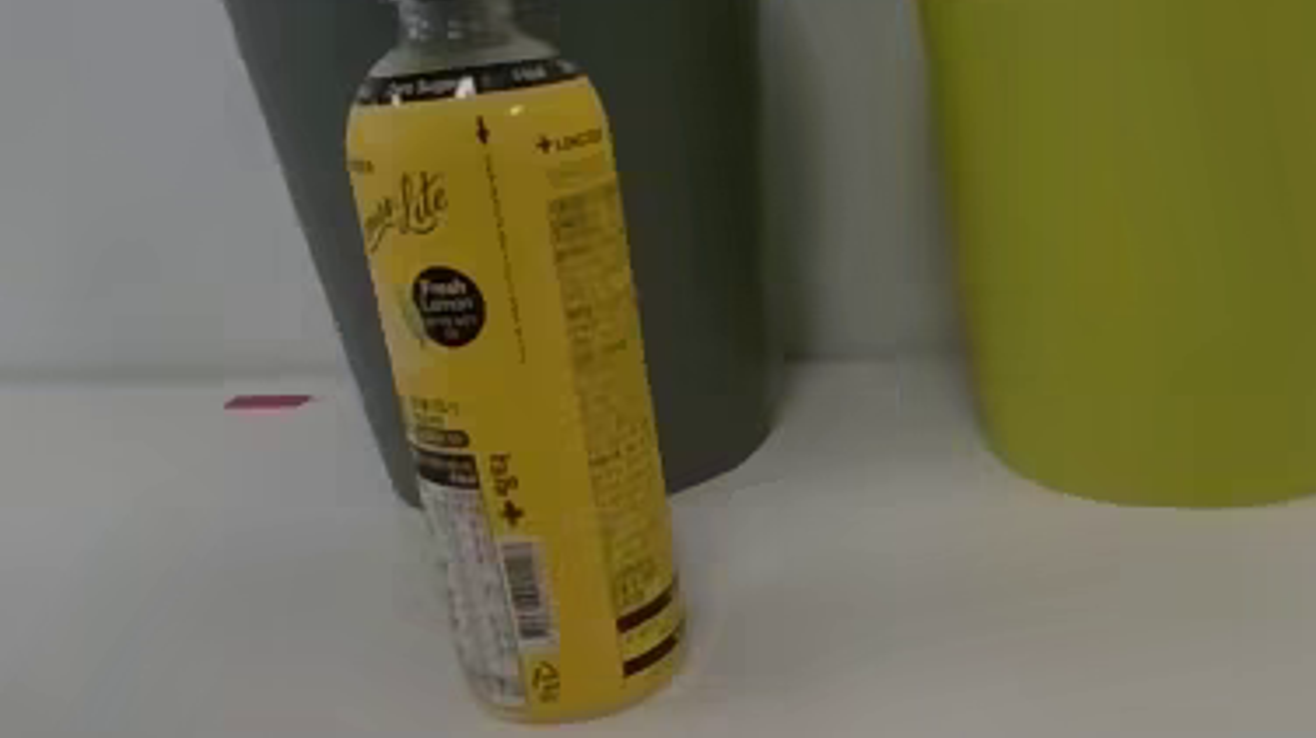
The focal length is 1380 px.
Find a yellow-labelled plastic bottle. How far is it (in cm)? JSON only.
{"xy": [516, 386], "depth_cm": 32.7}
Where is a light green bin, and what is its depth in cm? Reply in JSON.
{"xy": [1209, 89], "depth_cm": 39.3}
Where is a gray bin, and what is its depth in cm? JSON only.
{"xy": [691, 141], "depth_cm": 46.8}
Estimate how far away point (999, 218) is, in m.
0.448
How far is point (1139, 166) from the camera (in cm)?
40.9
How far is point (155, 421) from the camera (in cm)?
65.9
